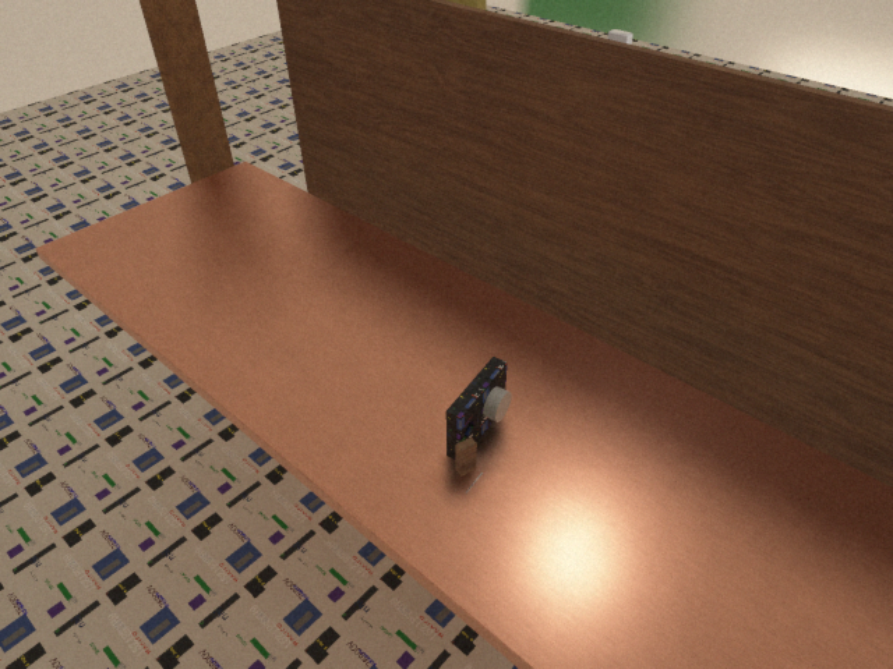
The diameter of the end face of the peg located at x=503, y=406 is 51 mm.
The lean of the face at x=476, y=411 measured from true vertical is 1°.
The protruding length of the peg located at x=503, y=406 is 22 mm.
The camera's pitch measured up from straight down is 49°.
